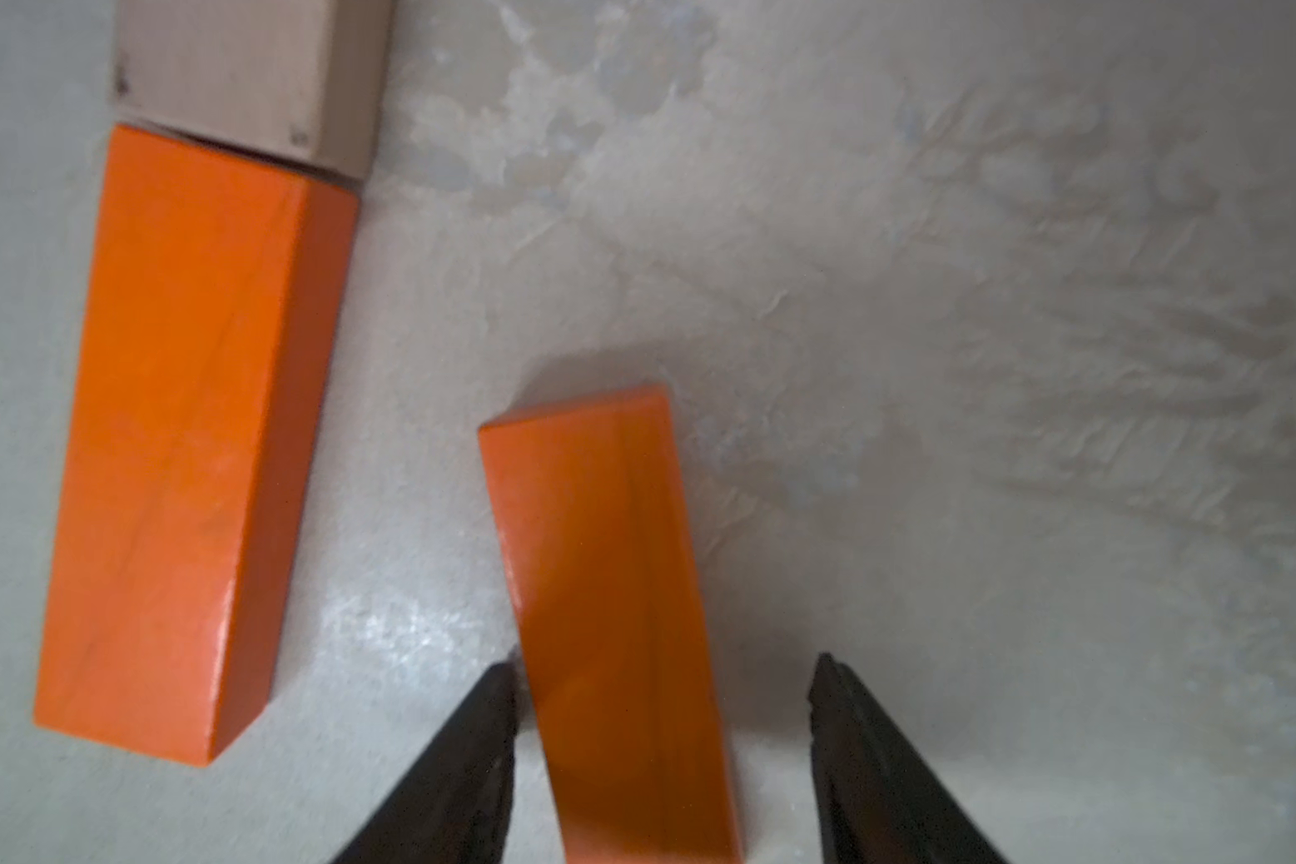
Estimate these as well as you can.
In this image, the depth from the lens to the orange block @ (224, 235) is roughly 8cm.
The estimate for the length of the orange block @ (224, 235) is 9cm.
